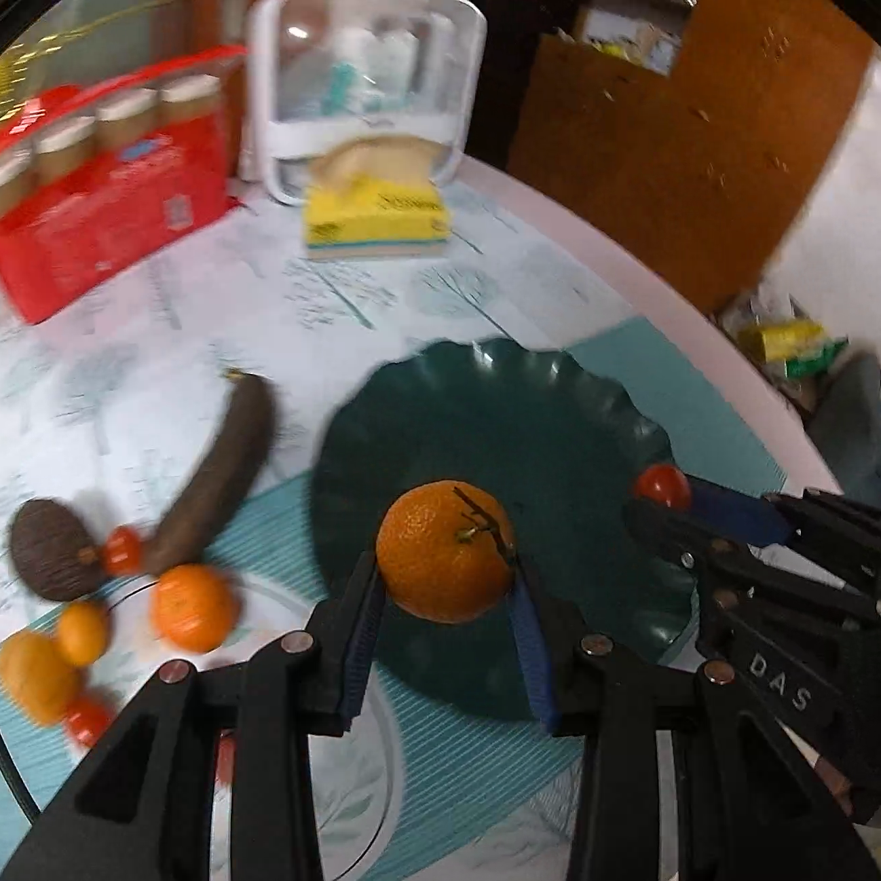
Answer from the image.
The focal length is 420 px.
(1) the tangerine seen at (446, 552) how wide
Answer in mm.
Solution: 36
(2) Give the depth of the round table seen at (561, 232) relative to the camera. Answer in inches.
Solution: 17.7
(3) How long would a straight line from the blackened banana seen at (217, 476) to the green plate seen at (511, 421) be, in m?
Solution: 0.184
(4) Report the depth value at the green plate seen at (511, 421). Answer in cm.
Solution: 27.4
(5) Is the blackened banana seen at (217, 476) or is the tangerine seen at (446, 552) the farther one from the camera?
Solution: blackened banana
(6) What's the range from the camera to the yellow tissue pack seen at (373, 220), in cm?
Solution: 32.4
